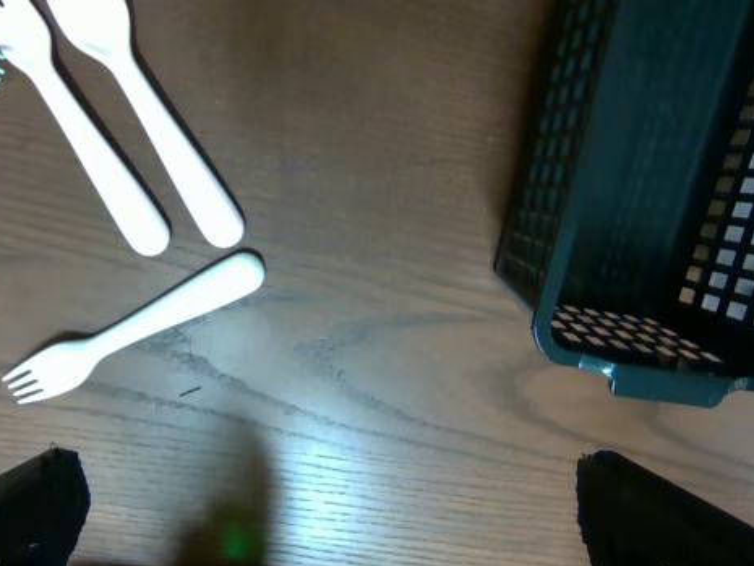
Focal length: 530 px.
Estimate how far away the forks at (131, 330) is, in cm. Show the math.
Physical span ≈ 16.3 cm
Opposite edges: (9, 391), (265, 264)
Span in the image = sqrt((265 - 9)^2 + (391 - 264)^2) = 286 px
Depth = focal length * physical span / span in the image = 530 * 16.3 / 286 = 30.2 cm
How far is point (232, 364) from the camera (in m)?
0.303
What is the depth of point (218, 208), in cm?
28.0
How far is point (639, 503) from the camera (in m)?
0.075
